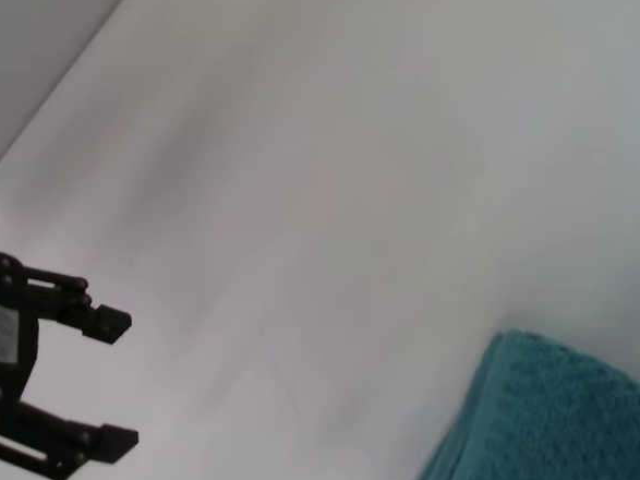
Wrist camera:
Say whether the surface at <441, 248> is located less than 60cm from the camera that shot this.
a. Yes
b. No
a
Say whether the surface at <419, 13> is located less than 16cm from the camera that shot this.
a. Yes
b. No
b
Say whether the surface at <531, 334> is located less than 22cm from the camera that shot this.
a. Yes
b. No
b
